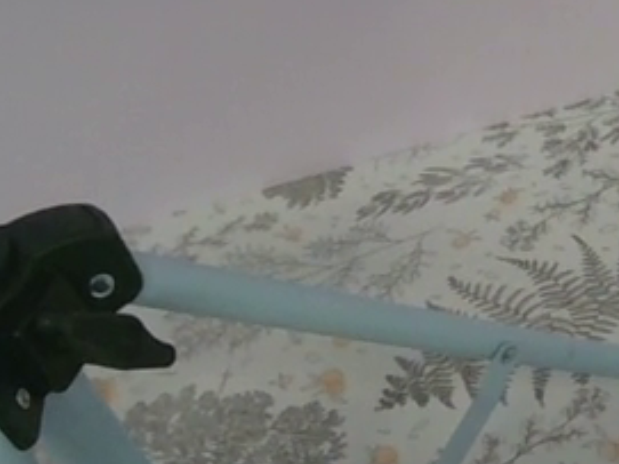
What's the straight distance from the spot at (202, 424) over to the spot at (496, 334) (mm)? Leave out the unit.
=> 231
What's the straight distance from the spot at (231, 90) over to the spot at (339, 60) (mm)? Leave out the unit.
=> 67
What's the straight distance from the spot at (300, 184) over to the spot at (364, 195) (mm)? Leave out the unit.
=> 48
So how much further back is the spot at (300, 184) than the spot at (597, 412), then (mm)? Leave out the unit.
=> 189
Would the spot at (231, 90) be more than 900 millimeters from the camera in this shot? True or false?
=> false
